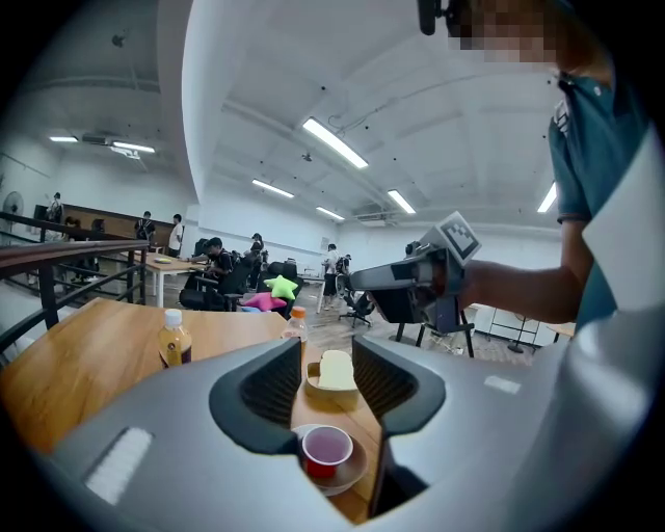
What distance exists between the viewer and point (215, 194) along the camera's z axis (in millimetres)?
4253

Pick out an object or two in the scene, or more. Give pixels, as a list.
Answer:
- cup (326, 449)

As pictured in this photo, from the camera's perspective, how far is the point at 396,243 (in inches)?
211.24

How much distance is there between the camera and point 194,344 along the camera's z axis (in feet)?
1.334

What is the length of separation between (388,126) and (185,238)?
6.158 meters

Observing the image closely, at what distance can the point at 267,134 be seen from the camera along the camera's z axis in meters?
2.735

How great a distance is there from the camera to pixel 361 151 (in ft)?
10.264

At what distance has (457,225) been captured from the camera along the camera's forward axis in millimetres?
177

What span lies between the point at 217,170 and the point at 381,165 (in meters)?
4.969

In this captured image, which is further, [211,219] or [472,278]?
[211,219]

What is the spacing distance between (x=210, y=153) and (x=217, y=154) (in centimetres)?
54.7

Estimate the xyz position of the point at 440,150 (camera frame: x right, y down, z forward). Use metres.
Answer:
(2.321, -2.408, 2.458)

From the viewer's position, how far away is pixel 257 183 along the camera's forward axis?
12.409 feet

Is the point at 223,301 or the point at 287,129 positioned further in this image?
the point at 287,129

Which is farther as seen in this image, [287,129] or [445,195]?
[445,195]

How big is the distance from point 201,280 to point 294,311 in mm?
1543

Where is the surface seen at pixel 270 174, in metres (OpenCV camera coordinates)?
(-1.893, -2.876, 4.417)

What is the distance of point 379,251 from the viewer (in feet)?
18.755
